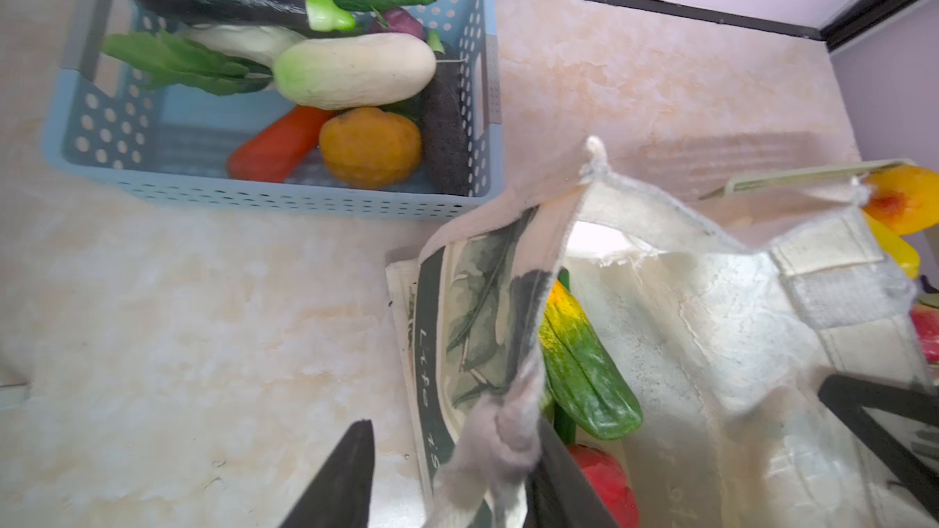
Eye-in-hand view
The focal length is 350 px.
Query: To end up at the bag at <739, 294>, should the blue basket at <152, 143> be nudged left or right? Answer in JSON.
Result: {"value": "right"}
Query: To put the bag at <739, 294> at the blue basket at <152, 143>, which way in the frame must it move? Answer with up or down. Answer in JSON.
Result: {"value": "up"}
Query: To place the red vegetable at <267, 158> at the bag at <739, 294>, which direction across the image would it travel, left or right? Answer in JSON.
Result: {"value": "right"}
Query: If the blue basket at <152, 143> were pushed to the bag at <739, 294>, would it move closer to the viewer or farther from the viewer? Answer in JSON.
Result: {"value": "closer"}
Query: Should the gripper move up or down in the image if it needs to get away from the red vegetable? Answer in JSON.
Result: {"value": "down"}
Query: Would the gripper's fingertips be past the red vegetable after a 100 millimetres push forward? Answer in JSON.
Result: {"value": false}
